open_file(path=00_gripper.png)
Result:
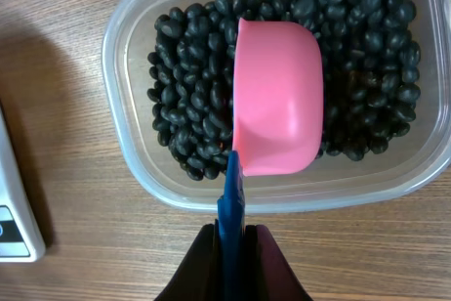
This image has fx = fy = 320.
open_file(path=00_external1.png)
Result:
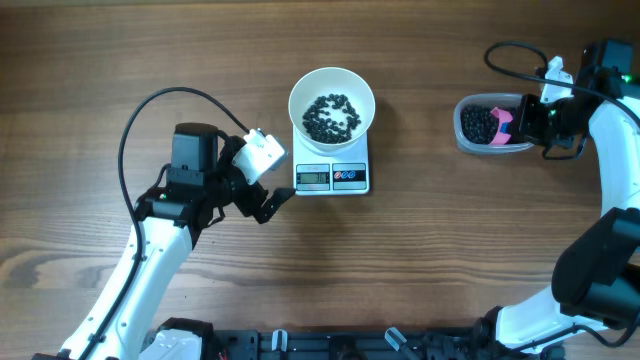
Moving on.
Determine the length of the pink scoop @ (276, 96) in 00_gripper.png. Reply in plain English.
Somewhere around 67 mm.

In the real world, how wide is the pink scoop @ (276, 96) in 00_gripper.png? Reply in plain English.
38 mm wide.

